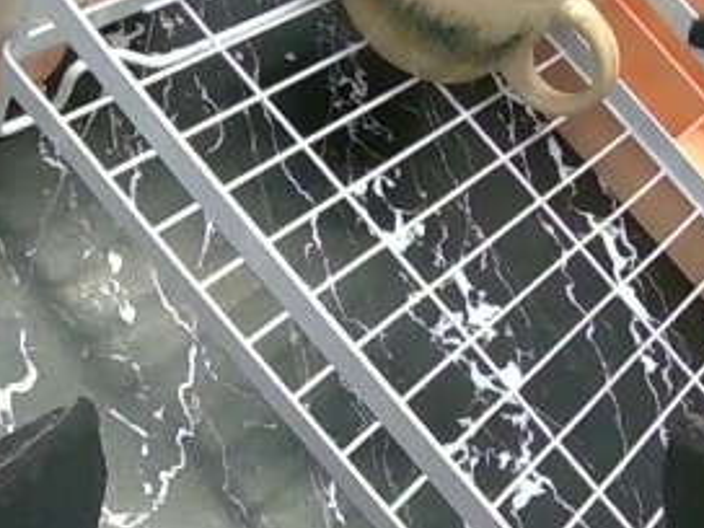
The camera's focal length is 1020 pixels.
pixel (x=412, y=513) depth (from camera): 41.0cm
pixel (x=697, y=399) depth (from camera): 50.7cm
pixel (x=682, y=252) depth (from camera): 54.0cm
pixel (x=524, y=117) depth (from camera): 54.4cm
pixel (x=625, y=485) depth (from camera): 46.3cm
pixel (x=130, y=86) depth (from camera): 31.0cm
